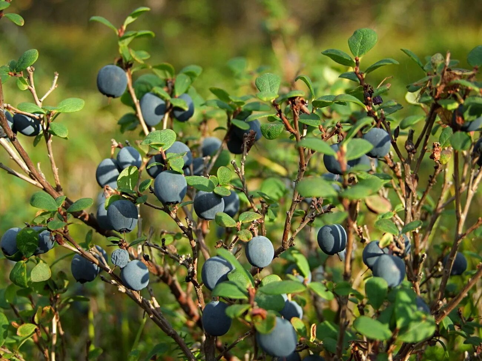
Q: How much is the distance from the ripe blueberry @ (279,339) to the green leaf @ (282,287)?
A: Somewhere around 15 millimetres.
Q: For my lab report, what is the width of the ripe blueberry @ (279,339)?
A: I'd say 10 millimetres.
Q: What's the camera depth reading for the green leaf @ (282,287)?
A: 194 millimetres, roughly.
